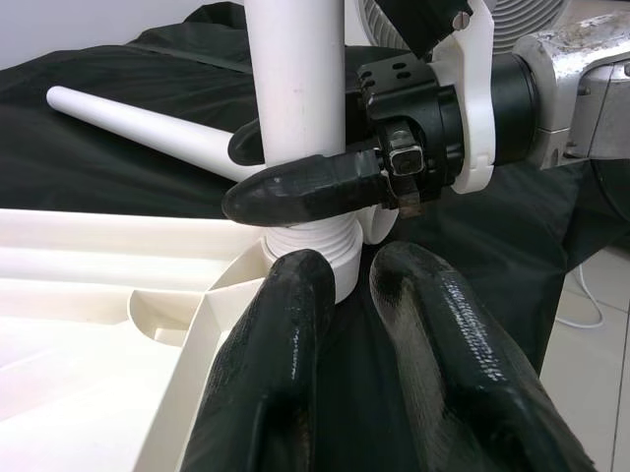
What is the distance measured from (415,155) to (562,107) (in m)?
0.06

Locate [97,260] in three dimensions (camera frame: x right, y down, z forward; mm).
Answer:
(-127, 14, 227)

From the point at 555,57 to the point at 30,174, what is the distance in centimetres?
36.3

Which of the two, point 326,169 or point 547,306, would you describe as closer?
point 326,169

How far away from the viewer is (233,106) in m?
0.40

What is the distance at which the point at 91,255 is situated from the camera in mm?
229

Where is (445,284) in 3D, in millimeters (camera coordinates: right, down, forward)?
(23, 9, 73)

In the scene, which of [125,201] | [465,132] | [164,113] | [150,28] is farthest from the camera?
[150,28]

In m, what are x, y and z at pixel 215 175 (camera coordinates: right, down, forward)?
(-0.078, -0.046, 0.300)

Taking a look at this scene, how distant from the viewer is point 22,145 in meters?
0.35

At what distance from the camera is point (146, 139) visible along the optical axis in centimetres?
31.0

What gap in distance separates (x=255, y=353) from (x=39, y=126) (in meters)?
0.42

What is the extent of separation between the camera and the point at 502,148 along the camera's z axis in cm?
16.2

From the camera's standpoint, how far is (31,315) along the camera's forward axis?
0.667 feet

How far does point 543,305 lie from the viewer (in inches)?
8.43

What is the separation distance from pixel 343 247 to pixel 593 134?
4.40 inches

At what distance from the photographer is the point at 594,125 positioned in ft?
0.51

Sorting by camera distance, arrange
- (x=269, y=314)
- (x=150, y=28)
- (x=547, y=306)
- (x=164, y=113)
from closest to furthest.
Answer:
1. (x=269, y=314)
2. (x=547, y=306)
3. (x=164, y=113)
4. (x=150, y=28)

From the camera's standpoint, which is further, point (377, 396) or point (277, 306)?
point (377, 396)

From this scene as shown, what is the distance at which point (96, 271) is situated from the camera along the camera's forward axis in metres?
0.22

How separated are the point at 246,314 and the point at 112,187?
270 millimetres

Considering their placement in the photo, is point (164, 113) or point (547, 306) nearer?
point (547, 306)

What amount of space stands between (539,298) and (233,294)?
0.16 m
